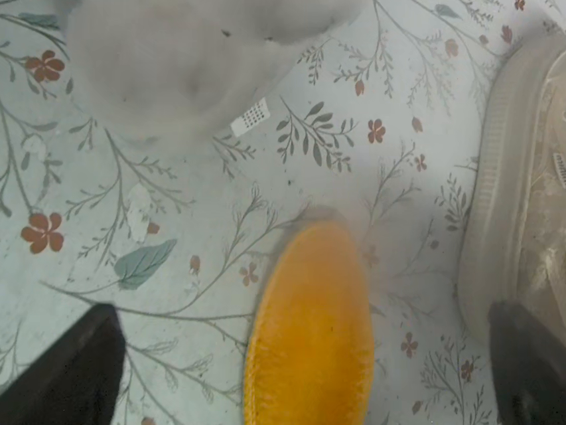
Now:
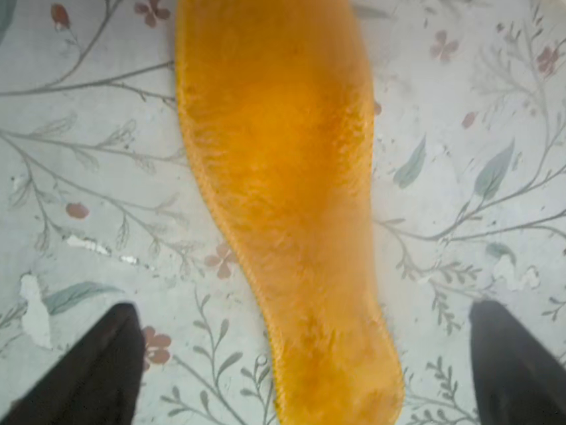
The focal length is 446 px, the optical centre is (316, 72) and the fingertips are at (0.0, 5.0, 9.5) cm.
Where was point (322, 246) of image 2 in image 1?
out of view
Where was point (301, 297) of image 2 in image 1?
out of view
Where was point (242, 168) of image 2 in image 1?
[279, 413]
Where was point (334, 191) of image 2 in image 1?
out of view
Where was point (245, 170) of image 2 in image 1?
[281, 416]
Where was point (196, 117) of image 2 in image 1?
[260, 364]
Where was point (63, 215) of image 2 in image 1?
out of view
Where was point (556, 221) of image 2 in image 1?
out of view
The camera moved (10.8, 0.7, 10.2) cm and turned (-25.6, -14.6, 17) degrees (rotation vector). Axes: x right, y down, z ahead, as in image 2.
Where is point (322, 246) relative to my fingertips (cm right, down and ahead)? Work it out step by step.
Match in image 1: out of view, so can't triangulate
Depth by eye ≈ 18.1 cm
Right of the camera ≈ 0.2 cm
Down from the camera ≈ 6.6 cm
From the fingertips = (right, down, depth) − fingertips = (0.2, 6.6, 18.1) − (0.0, 5.0, 9.5) = (0.2, 1.6, 8.6) cm
Is that point where the fingertips would close? no
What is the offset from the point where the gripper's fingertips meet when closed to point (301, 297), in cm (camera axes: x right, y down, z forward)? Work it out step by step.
Match in image 1: out of view, so can't triangulate
Depth by eye ≈ 18.1 cm
Right of the camera ≈ -0.6 cm
Down from the camera ≈ 8.6 cm
From the fingertips = (right, down, depth) − fingertips = (-0.6, 8.6, 18.1) − (0.0, 5.0, 9.5) = (-0.6, 3.6, 8.6) cm
Is that point where the fingertips would close? no
